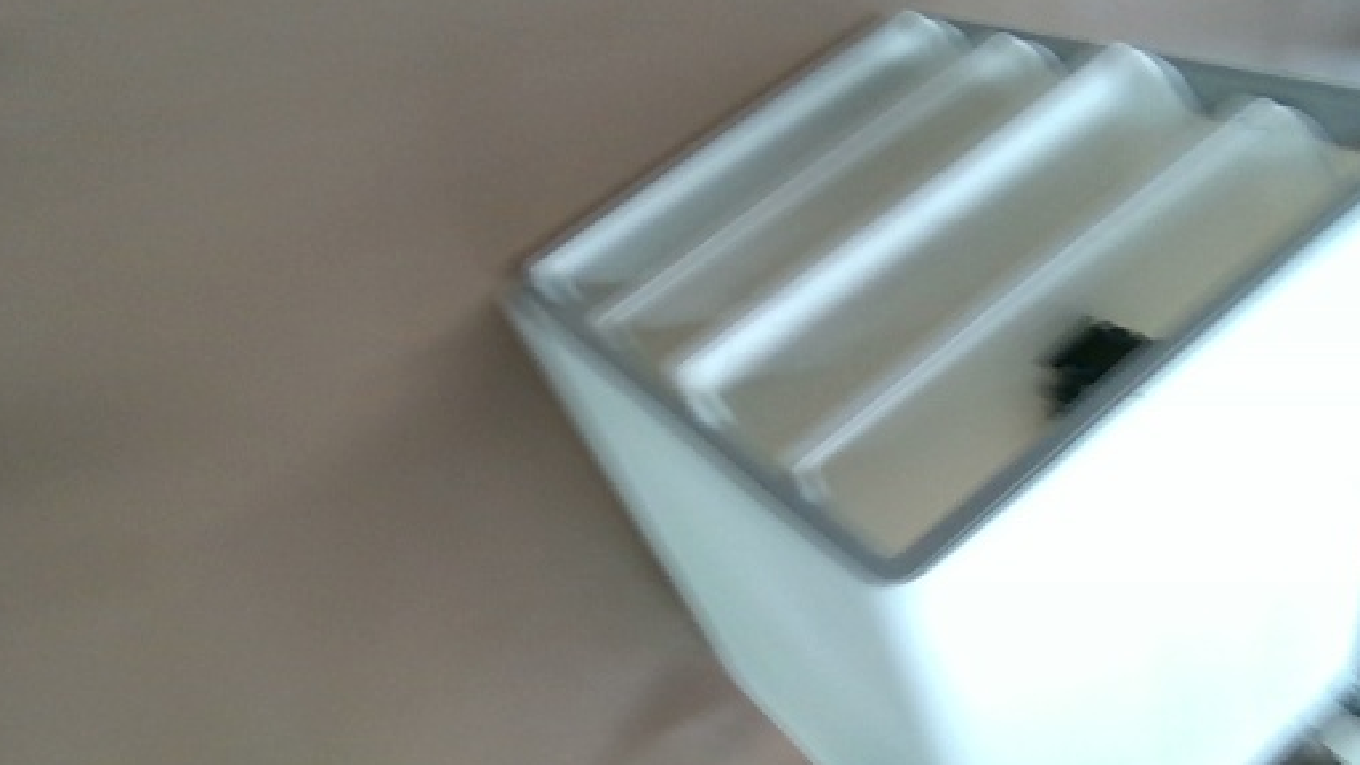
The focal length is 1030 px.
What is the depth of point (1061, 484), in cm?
31.0
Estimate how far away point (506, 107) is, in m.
0.469
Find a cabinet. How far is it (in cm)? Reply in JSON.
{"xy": [1050, 614], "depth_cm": 34.4}
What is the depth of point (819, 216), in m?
0.472
